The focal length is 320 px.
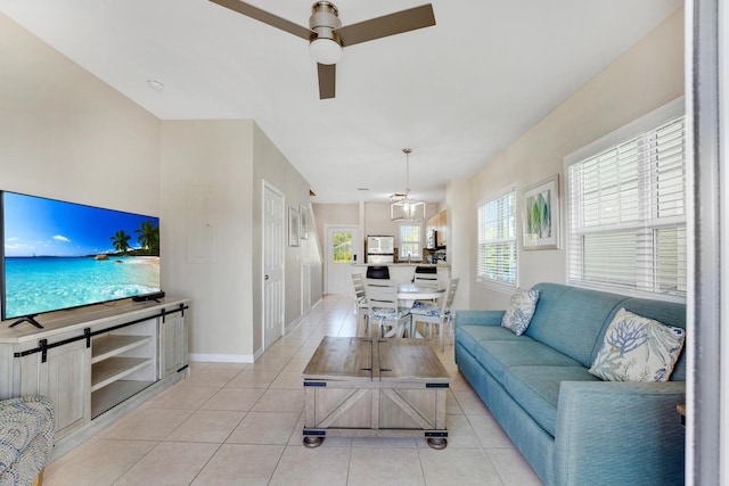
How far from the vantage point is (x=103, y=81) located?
8.94 ft

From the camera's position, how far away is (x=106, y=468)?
6.05 ft

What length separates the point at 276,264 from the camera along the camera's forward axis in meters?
4.41

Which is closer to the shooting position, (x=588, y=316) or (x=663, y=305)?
(x=663, y=305)

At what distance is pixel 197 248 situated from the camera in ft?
11.7

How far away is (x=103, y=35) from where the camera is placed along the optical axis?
85.7 inches

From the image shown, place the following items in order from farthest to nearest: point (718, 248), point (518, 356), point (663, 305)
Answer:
point (518, 356)
point (663, 305)
point (718, 248)

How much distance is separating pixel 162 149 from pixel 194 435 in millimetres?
2918

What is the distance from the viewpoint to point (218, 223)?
11.6 feet

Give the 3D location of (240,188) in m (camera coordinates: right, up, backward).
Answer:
(-1.35, 0.60, -3.54)

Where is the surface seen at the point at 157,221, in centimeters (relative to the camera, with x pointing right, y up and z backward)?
(-200, 21, -313)

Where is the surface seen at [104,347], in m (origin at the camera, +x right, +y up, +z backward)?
(-1.95, -0.79, -2.43)

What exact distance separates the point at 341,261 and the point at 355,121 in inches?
236

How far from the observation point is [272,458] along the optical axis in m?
1.93

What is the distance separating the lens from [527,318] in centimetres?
282

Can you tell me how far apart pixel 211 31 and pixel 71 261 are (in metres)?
1.80

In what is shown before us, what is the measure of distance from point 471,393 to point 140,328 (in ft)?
9.39

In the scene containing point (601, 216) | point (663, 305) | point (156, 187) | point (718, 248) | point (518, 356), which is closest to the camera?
point (718, 248)

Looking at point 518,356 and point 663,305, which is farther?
point 518,356

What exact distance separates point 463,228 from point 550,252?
286 cm

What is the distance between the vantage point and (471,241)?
6.04 m

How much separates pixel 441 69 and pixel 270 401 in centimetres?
300

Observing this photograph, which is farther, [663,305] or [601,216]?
[601,216]
